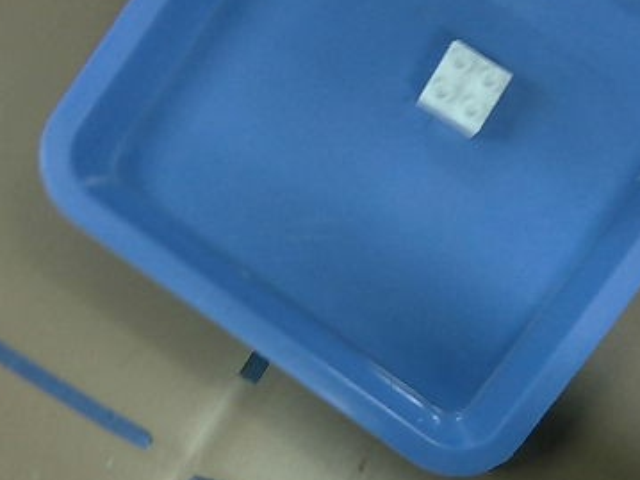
Input: How wide is the block near (467, 82), so I know how far to open the claw?
A. 57 mm
B. 32 mm
Output: B.
